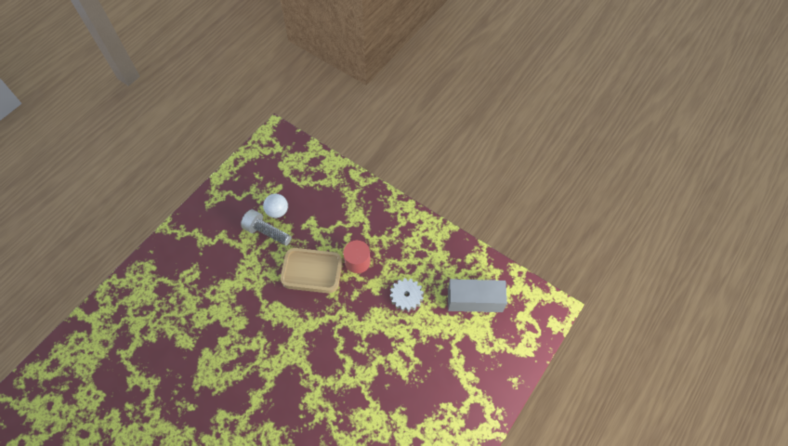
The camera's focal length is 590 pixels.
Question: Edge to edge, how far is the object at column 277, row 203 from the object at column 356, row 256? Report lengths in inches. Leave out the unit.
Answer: 5.3

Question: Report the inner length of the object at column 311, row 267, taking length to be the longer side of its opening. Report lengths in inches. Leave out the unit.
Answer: 3.5

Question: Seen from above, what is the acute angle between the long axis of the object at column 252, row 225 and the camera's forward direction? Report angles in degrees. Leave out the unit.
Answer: 61

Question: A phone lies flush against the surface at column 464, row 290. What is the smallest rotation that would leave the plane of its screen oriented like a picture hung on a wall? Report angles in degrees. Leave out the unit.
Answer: 90

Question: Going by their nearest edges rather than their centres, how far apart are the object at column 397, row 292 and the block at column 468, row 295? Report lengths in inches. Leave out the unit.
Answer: 1.7

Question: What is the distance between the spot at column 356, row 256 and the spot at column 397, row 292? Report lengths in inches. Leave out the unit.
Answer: 3.6

